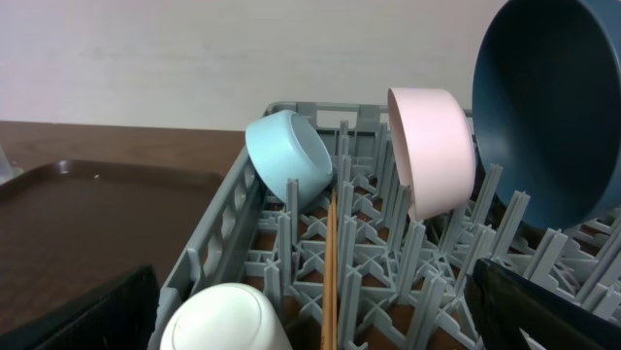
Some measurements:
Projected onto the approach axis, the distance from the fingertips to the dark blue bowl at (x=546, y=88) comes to twenty-four centimetres.
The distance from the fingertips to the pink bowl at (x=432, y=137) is seventeen centimetres.
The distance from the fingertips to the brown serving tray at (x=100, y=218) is thirty-nine centimetres.
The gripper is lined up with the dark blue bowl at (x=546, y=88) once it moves twenty-three centimetres right and two centimetres up.
